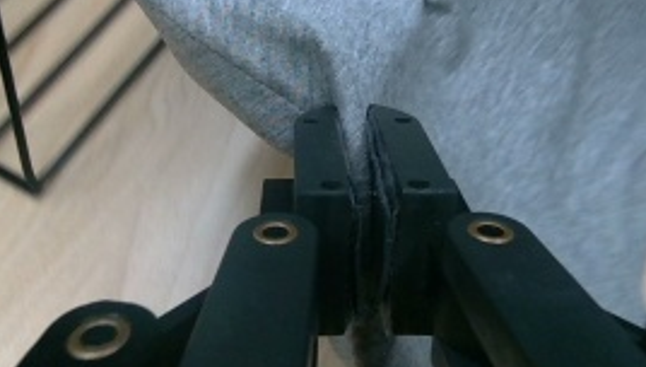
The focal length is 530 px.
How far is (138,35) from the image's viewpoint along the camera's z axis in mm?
233

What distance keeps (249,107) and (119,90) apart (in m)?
0.106

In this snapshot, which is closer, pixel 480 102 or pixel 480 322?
pixel 480 322

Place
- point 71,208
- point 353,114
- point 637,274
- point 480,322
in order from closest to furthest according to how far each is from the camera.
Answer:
1. point 480,322
2. point 353,114
3. point 637,274
4. point 71,208

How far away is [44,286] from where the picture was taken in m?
0.180

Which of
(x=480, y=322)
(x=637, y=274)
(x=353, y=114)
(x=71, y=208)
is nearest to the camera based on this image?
(x=480, y=322)

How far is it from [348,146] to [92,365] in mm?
72

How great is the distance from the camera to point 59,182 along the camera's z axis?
0.199m

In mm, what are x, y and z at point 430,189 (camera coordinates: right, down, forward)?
(17, 1, 82)

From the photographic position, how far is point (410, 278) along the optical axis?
0.086m

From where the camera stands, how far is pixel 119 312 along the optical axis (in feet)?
0.208

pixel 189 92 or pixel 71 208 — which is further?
pixel 189 92

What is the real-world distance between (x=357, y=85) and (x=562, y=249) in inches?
3.83

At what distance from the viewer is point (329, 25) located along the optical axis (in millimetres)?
130

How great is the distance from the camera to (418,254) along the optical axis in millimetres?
84

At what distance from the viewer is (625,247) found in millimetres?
176

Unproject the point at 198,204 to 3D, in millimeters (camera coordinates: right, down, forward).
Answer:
(-46, 7, 192)

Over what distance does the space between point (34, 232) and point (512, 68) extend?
180mm

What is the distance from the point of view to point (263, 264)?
70mm

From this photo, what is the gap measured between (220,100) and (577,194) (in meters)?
0.126

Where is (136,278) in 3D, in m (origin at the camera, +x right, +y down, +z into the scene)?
(-0.064, 0.033, 0.180)

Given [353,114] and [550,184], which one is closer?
[353,114]
